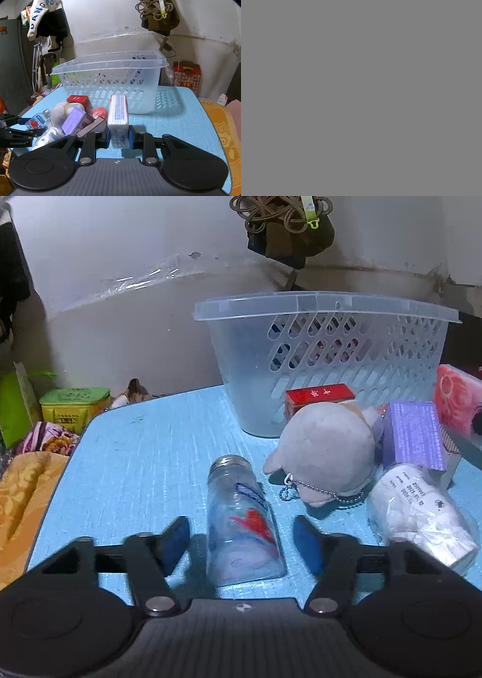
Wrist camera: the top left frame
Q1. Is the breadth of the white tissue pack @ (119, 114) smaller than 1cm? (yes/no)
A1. No

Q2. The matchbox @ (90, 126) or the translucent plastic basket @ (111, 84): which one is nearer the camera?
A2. matchbox

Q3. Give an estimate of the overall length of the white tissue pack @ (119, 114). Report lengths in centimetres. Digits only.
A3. 7.1

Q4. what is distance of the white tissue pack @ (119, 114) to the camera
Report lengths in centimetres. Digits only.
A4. 12.5

